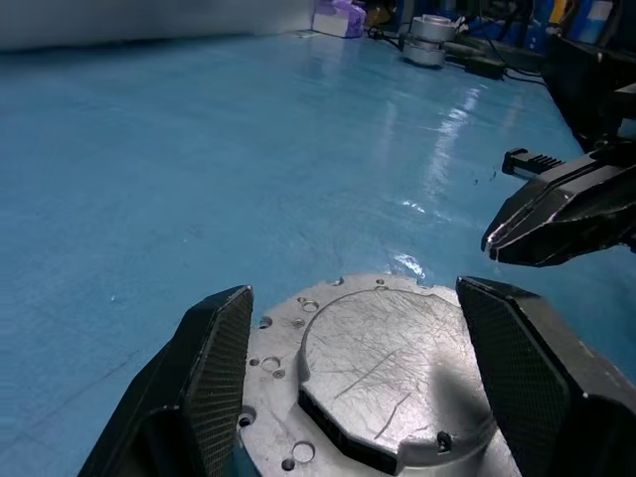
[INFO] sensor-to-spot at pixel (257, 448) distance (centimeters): 9.0
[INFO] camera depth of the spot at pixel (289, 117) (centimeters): 41.7
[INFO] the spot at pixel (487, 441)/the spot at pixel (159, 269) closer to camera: spot at pixel (487, 441)
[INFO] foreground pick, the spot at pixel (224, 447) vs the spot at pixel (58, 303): spot at pixel (224, 447)
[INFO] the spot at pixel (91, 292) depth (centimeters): 17.5
